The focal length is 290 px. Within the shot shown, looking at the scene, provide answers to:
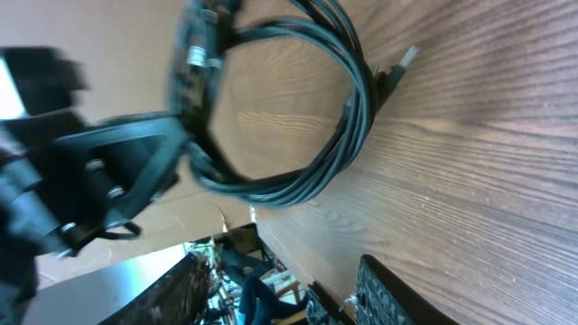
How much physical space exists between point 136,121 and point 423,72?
9.92 inches

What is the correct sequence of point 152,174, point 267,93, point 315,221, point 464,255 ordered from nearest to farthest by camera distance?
point 152,174
point 464,255
point 315,221
point 267,93

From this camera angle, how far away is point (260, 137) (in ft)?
2.515

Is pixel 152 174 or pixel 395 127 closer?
pixel 152 174

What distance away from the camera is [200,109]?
0.579 feet

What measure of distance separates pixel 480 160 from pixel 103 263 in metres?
0.937

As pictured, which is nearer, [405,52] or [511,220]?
[511,220]

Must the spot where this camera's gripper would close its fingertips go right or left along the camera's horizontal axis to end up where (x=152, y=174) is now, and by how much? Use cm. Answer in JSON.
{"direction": "left", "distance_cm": 8.2}

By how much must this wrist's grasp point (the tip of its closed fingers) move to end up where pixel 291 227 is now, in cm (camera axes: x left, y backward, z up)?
(-1.2, -61.1, -12.6)

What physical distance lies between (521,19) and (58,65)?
1.049 ft

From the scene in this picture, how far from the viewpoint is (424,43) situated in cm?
27.2

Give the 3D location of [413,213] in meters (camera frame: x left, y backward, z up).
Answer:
(-0.144, -0.332, -0.060)

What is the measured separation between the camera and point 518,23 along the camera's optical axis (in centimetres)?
20.2

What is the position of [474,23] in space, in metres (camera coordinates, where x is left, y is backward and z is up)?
(-0.148, -0.228, 0.108)

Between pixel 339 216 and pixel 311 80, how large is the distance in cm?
22.6

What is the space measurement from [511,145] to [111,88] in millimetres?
860

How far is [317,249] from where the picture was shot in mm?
594

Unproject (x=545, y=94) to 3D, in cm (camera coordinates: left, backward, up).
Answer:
(-17.6, -19.7, 4.5)

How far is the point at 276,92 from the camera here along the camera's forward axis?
0.609 m

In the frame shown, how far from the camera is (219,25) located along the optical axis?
0.166m

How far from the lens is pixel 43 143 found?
18.1cm

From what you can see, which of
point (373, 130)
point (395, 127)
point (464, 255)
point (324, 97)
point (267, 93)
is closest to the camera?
point (464, 255)

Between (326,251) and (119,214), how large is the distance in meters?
0.434

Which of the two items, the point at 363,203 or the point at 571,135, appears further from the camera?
the point at 363,203

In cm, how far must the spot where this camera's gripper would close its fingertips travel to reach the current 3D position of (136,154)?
12.9

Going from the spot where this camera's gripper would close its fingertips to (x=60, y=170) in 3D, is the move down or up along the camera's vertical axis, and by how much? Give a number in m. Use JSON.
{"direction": "up", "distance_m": 0.029}

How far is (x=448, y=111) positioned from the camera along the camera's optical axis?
10.43 inches
